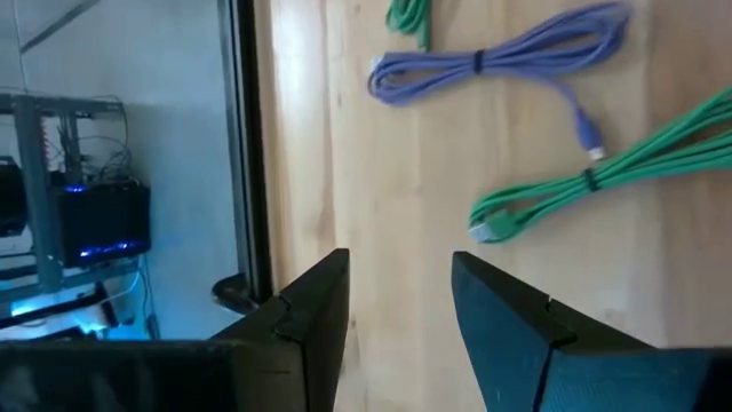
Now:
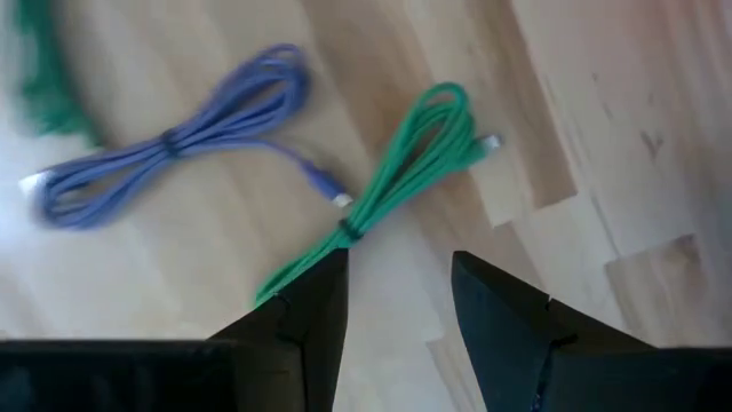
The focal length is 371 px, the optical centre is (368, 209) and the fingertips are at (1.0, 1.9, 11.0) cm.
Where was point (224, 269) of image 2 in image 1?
[467, 169]
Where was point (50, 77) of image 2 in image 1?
out of view
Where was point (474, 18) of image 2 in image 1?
out of view
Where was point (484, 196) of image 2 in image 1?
out of view
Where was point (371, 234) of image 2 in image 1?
[608, 191]
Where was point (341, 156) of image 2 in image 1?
[617, 115]
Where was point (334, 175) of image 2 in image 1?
[601, 129]
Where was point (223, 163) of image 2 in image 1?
[511, 88]
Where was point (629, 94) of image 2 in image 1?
out of view
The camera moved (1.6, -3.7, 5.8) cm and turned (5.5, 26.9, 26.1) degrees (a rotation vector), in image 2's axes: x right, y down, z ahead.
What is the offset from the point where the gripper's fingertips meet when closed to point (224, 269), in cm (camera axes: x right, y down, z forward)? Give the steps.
Match in image 1: (467, 169)
Lens distortion: small
With the camera's turn undone = (467, 169) rotated by (-5.5, -26.9, -26.1) degrees = (276, 205)
Disparity in y = 205 − 269 = -64 px
Pixels from centre = 205 − 209 = -4 px
Depth = (focal length × move down − pixels from centre × move ahead) / disparity = (371 × (-3.7) − (-4) × 5.8) / (-64) = (-1372.7 − (-23.2)) / (-64) = -1349.5 / (-64) = 21.1 cm
Right of the camera = (x − centre x) × depth / focal length = (224 − 368) × 21.1 / 371 = -8.2 cm
Down from the camera = (y − centre y) × depth / focal length = (269 − 209) × 21.1 / 371 = 3.4 cm
From the fingertips = (right, down, depth) − fingertips = (-8.2, 3.4, 21.1) − (1.0, 1.9, 11.0) = (-9.2, 1.5, 10.1) cm
Would closing now pinch that exact spot? no
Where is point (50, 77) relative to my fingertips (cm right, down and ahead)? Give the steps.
Match in image 1: out of view, so can't triangulate
Depth by eye ≈ 18.9 cm
Right of the camera ≈ -16.4 cm
Down from the camera ≈ -6.8 cm
From the fingertips = (right, down, depth) − fingertips = (-16.4, -6.8, 18.9) − (1.0, 1.9, 11.0) = (-17.4, -8.7, 7.9) cm
Would closing now pinch that exact spot? no
